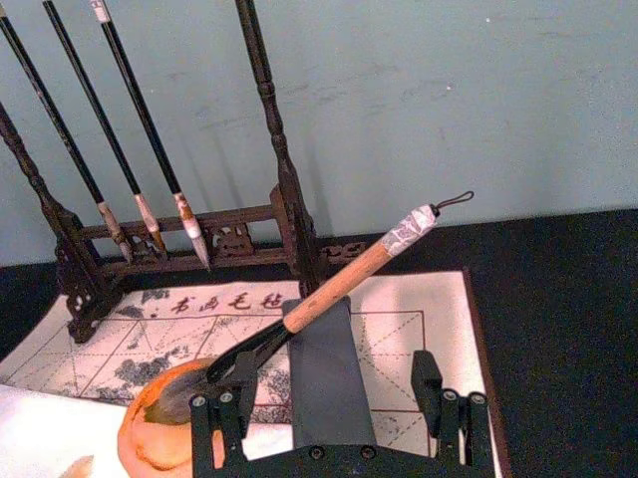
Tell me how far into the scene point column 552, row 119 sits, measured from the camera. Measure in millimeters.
384 millimeters.

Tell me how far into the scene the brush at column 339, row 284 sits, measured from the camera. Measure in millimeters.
236 millimeters.

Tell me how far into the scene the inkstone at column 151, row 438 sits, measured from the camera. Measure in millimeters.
277 millimeters.

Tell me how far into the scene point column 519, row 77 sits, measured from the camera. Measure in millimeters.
369 millimeters.

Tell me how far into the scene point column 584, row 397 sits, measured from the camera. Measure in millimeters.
252 millimeters.

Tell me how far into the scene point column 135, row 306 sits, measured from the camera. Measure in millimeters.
454 millimeters.

